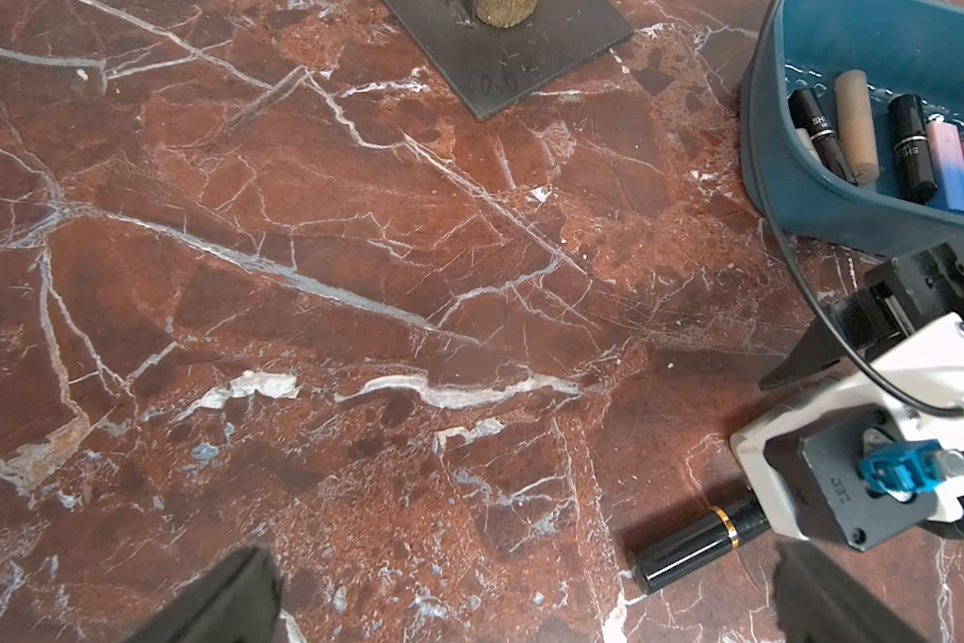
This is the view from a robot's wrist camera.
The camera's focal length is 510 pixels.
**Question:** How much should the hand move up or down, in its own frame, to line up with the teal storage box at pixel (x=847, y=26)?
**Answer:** Up: 3.0 in

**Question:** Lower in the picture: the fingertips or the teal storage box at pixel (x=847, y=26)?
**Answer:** The fingertips

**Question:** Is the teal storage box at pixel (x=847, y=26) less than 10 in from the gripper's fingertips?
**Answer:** No

